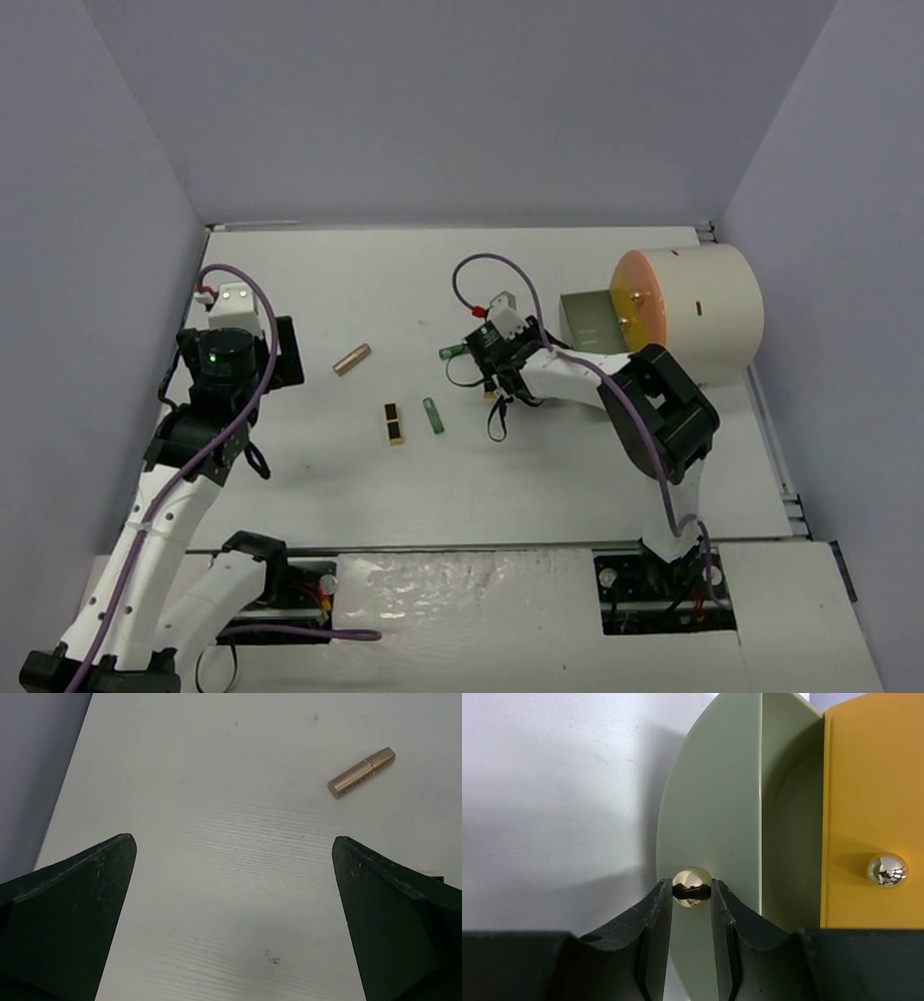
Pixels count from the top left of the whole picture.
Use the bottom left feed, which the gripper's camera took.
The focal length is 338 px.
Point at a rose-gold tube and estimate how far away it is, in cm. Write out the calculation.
Position in the image: (360, 772)
Endpoints: (330, 792), (393, 751)
Span in pixels = √((393 − 330)² + (792 − 751)²) = 75 px
Actual span ≈ 8.3 cm
Distance = focal length × actual span / span in pixels = 338 × 8.3 / 75 = 37.4 cm
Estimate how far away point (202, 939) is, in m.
0.351
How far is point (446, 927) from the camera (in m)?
0.067
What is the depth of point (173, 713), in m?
0.420
